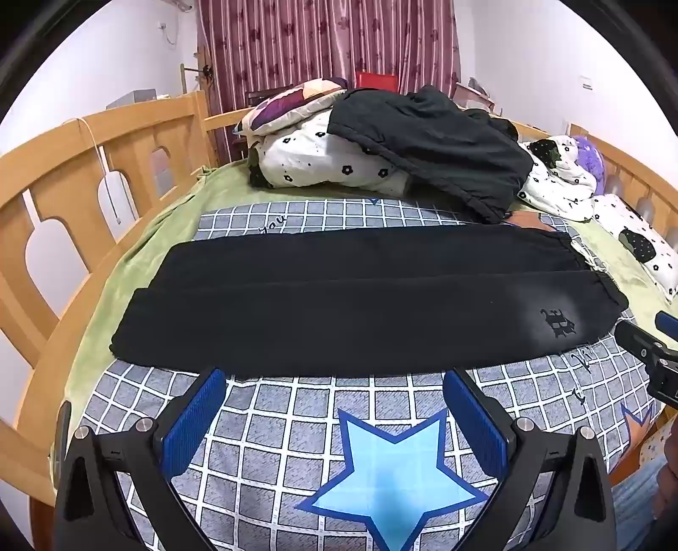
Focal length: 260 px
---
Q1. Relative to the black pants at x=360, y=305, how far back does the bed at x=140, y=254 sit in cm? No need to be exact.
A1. 16 centimetres

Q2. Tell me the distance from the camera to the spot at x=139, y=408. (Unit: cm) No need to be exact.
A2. 24 centimetres

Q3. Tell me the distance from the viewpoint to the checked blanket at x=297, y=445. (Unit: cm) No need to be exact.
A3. 22 centimetres

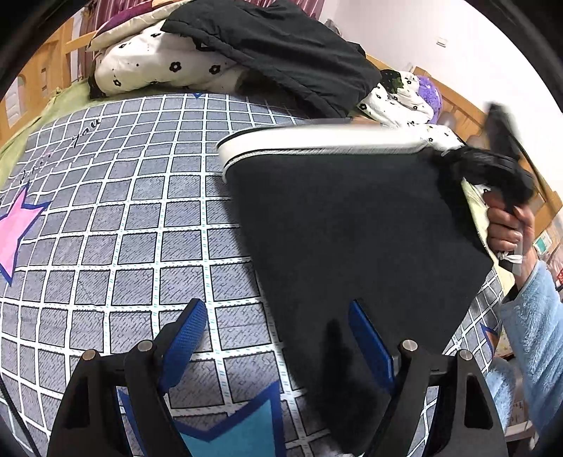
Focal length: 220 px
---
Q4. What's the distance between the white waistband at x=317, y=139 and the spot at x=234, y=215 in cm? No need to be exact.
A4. 11 centimetres

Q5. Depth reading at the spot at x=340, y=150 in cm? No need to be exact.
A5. 21 centimetres

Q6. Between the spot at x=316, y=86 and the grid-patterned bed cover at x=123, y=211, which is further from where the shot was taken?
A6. the spot at x=316, y=86

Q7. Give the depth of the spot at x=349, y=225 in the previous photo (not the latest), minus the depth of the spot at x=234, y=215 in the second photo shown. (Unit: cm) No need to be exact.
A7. 32 centimetres

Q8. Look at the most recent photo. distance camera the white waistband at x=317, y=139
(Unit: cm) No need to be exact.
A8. 20 centimetres

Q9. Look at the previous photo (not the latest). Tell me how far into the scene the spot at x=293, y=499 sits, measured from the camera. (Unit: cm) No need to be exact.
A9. 18 centimetres

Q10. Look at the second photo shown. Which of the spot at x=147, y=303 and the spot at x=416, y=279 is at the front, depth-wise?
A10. the spot at x=147, y=303

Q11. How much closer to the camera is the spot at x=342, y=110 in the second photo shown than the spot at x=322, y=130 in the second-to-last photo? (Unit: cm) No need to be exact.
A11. 19 centimetres

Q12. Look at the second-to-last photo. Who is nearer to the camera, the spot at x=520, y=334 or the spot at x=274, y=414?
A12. the spot at x=274, y=414

